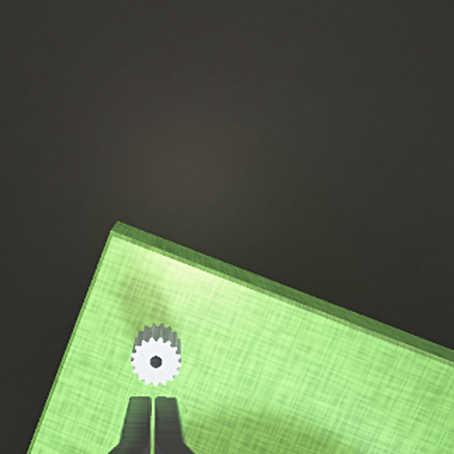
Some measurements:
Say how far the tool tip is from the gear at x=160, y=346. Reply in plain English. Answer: The gap from the gripper tips to the gear at x=160, y=346 is around 4.9 cm.
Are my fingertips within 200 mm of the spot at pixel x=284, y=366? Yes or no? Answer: yes
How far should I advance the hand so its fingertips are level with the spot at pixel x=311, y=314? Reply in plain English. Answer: In the pointing direction, the distance still to close between the jaws and the spot at pixel x=311, y=314 is 6.2 cm.
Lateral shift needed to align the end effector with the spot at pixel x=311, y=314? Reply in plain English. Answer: Compared with the fingertips, the spot at pixel x=311, y=314 sits off to the side by 7.9 cm to the right.
